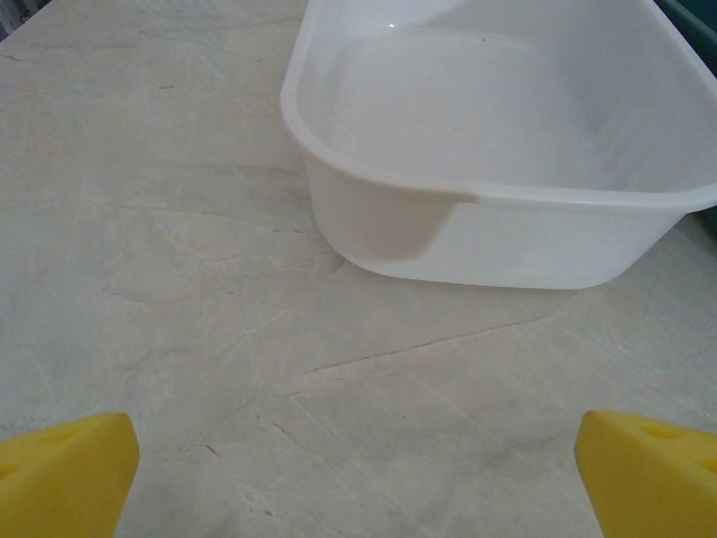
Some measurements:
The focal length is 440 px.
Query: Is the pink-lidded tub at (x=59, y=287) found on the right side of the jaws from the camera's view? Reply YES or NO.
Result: no pink-lidded tub in view
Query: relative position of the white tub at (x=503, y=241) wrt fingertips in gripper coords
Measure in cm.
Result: 5.2 cm to the right / 1.5 cm up / 7.3 cm forward
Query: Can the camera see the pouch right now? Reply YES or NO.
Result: NO
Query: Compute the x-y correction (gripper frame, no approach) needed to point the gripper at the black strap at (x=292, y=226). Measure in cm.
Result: black strap not visible
